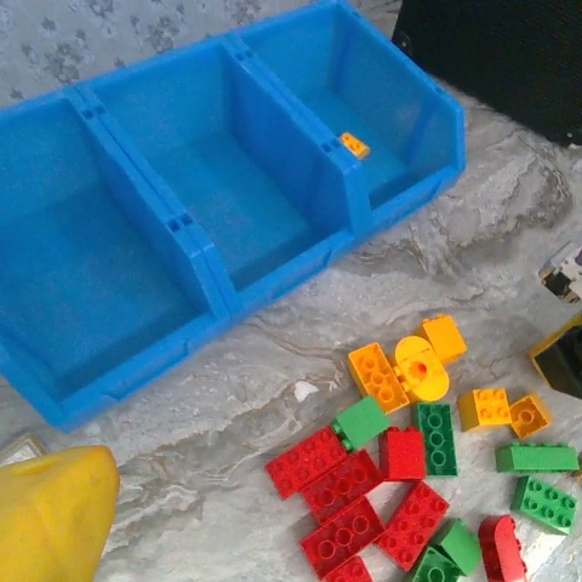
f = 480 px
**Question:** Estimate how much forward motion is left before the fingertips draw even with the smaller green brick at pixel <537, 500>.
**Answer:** 229 millimeters

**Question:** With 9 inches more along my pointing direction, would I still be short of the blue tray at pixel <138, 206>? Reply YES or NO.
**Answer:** YES

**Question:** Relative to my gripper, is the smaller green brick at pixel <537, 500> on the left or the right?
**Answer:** right

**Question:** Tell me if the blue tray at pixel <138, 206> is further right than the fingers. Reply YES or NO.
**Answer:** NO

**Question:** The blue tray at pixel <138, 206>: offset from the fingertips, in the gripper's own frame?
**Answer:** left by 180 millimeters, then down by 36 millimeters, then forward by 323 millimeters

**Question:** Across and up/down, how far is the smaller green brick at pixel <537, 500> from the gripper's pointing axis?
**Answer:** right by 165 millimeters, then down by 273 millimeters

